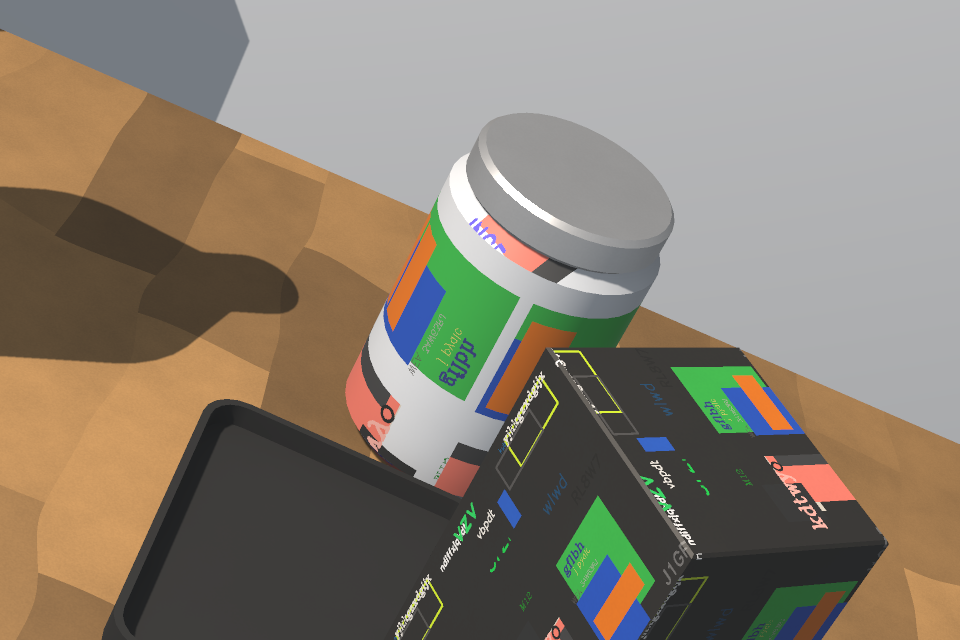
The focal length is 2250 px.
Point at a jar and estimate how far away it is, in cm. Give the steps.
Location: (505, 289)
Edges: (424, 481), (598, 133)
Size in pixels = √((598 − 424)² + (481 − 133)²) = 389 px
True size ≈ 14.0 cm
Depth = focal length × true size ÷ size in pixels = 2250 × 14.0 ÷ 389 = 81.0 cm
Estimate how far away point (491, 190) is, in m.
0.76
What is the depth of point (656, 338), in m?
0.97
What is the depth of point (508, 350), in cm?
77.7
